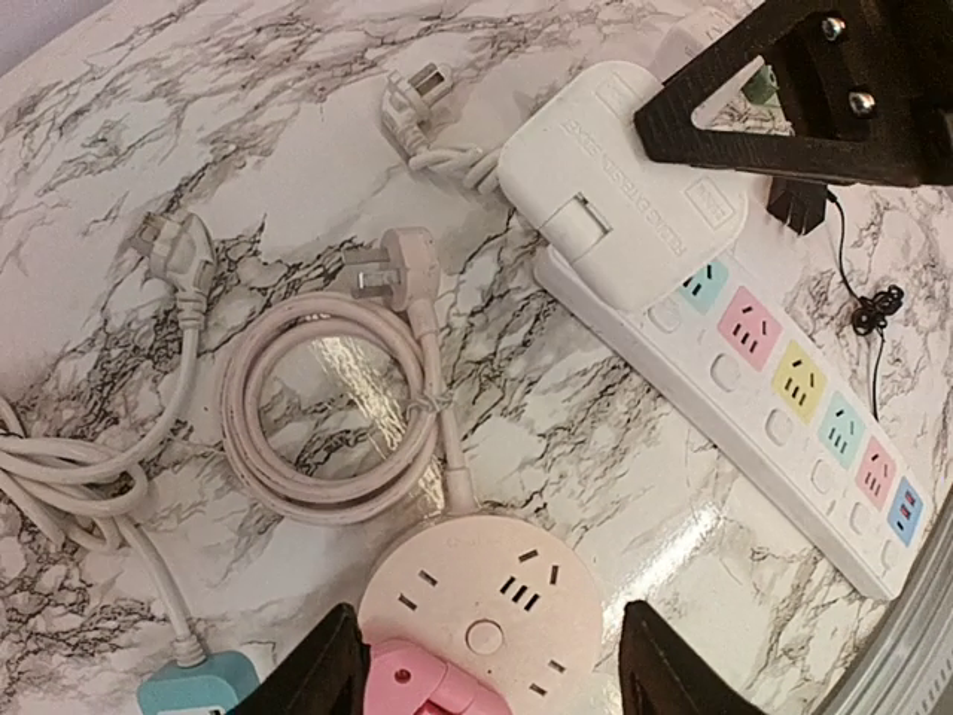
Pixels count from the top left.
(1) Splitting the picture with one vertical line so the plug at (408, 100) and the long white power strip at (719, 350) land on different sides, which side gets the plug: left or right?
Solution: Left
(2) If this image were displayed normally, would the socket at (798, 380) show up on the left or right half?
Solution: Right
(3) In a horizontally flipped copy of this image, which side of the plug would the long white power strip be on, right or left?
Solution: Left
(4) A horizontal line sweeps down the photo from the top edge. Which of the socket or the plug does it touch first?
Solution: The plug
(5) Is the socket neither right of the centre nor in the exact middle of the photo?
Solution: No
